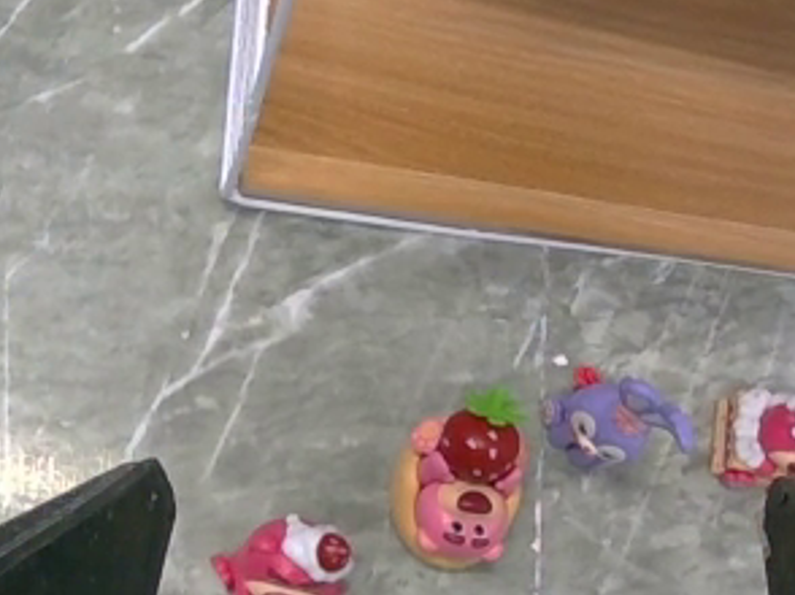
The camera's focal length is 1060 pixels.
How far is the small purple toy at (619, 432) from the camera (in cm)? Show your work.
True span ≈ 3.3 cm
Endpoints: (610, 382), (625, 462)
Span in the image = sqrt((625 - 610)^2 + (462 - 382)^2) = 81 px
Depth = focal length * true span / span in the image = 1060 * 3.3 / 81 = 43.2 cm
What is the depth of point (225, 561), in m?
0.403
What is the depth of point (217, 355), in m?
0.431
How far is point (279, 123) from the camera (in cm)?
45.0
